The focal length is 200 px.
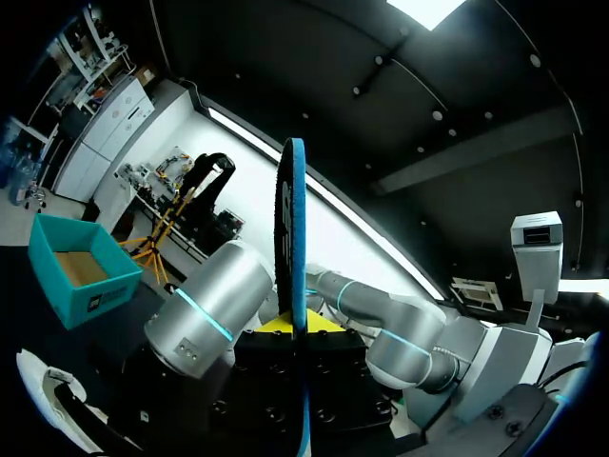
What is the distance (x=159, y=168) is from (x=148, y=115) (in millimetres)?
982

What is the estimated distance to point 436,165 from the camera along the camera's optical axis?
68.21 inches

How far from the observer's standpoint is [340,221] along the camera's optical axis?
11.370 feet

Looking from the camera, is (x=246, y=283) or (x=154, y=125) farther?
(x=154, y=125)

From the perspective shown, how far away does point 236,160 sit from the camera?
3.08 meters

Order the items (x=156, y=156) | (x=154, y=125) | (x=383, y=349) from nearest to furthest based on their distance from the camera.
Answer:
1. (x=383, y=349)
2. (x=154, y=125)
3. (x=156, y=156)

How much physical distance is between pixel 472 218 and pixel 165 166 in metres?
5.04

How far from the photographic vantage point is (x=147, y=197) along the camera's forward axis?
2296 millimetres

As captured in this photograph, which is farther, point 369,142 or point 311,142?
point 311,142

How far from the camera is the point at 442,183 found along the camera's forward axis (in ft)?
7.35

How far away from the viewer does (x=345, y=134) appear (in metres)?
2.72

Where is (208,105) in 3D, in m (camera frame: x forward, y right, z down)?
(2.719, -1.643, -2.244)

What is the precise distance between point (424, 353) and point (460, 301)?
443.8cm

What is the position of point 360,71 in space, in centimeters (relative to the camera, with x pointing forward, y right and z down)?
(159.6, 62.4, -175.4)

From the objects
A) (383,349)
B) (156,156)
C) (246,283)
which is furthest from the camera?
(156,156)

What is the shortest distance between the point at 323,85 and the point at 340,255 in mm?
2673

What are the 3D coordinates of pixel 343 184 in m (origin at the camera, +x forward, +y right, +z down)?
(3.154, 0.654, -0.796)

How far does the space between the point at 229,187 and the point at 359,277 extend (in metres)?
2.70

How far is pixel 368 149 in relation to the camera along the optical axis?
268.8 cm

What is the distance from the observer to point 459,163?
1456mm

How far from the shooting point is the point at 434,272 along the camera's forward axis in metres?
3.56

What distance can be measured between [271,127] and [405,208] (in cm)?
272.9
